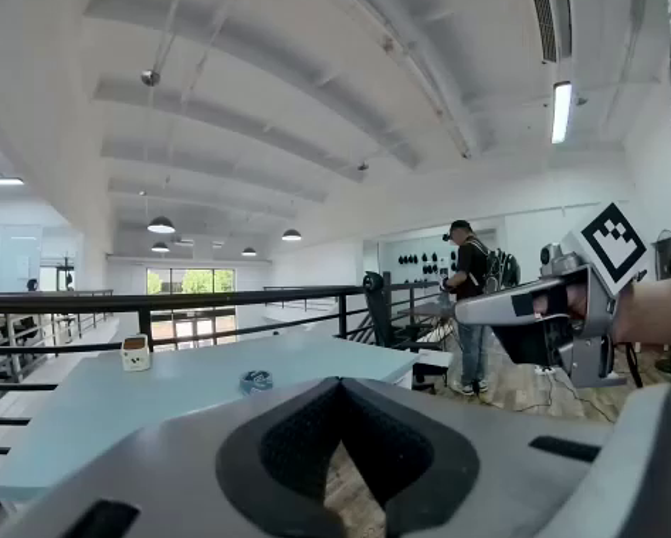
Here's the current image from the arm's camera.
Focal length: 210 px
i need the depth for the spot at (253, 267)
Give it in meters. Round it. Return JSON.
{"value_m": 7.0}
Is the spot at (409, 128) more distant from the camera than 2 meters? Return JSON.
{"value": true}
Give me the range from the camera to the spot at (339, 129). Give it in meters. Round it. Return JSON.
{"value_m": 3.7}
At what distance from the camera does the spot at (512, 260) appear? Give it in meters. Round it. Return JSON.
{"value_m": 1.6}
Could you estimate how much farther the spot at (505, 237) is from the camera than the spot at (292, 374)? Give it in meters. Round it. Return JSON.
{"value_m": 3.1}
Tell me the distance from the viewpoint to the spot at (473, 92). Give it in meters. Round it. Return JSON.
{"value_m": 2.3}
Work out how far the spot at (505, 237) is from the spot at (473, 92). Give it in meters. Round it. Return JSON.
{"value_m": 2.9}
